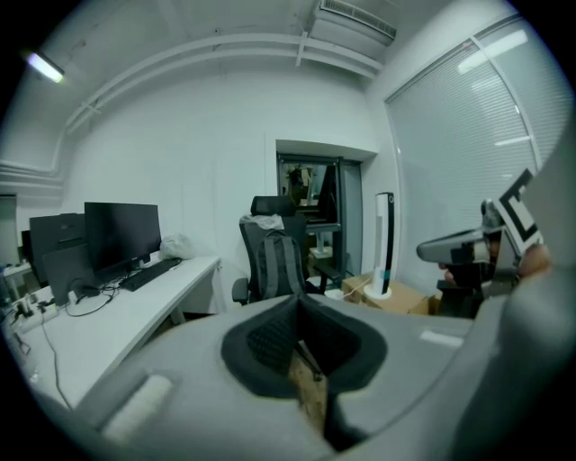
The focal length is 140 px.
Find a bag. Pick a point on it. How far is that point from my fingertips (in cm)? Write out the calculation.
Where the fingertips would meet: pixel (301, 291), depth ≈ 11.0 cm
Bag: pixel (279, 258), depth ≈ 84.7 cm
Ahead = object depth − fingertip depth = 84.7 − 11.0 = 73.7 cm
Right of the fingertips ≈ -8.7 cm
Down from the fingertips ≈ 13.3 cm
Straight-line distance = √(ahead² + right² + down²) = √(73.7² + (-8.7)² + 13.3²) = 75.4 cm
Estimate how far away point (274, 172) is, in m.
1.275
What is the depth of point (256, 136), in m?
1.205
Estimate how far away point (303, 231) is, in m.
1.187
